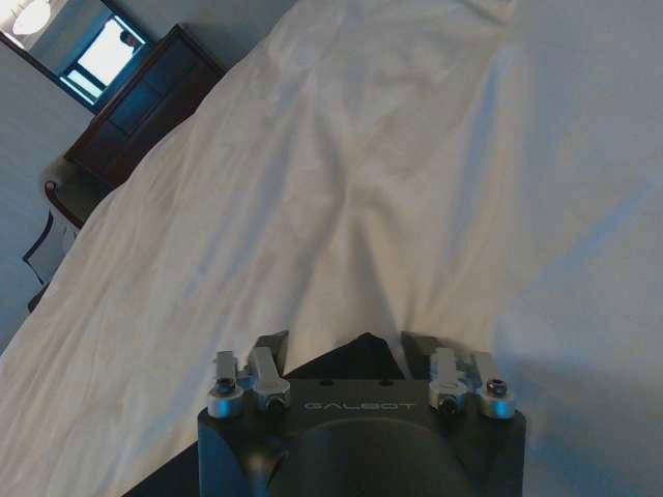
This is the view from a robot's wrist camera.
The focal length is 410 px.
Input: Which is more close to camera, the spot at (290, 29) or the spot at (498, 165)? Format: JSON
Output: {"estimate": "spot at (498, 165)"}
Input: Give the depth of the spot at (248, 243) relative to the camera. Report lengths in cm. A rough figure will do. Format: JSON
Output: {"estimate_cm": 39}
Input: What's farther from the viewpoint: the spot at (145, 60) or the spot at (314, 290)? Format: JSON
Output: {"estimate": "spot at (145, 60)"}
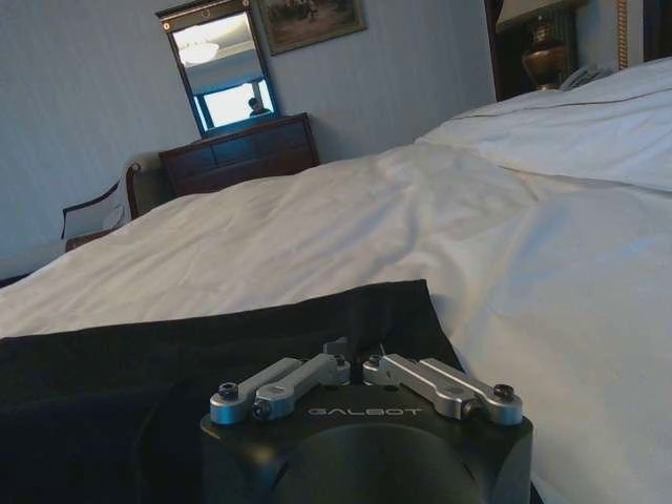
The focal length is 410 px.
Input: Give the depth of the spot at (418, 89) relative to the camera. Report lengths in cm. A rough figure will do. Format: JSON
Output: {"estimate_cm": 342}
Input: What's farther from the viewpoint: the spot at (576, 355) or the spot at (231, 167)? Format: JSON
Output: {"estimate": "spot at (231, 167)"}
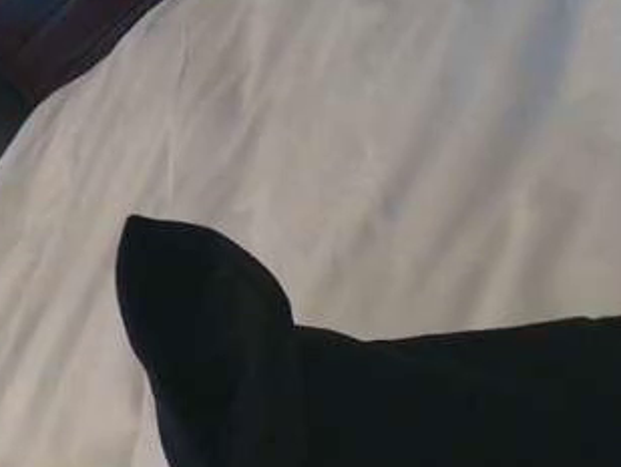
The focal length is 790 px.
Input: Give the depth of the spot at (336, 190) relative to the camera. Report lengths in cm. A rough figure will do. Format: JSON
Output: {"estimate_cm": 50}
Input: What's farther from the viewpoint: the spot at (274, 153) or the spot at (121, 61)? Format: JSON
Output: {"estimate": "spot at (121, 61)"}
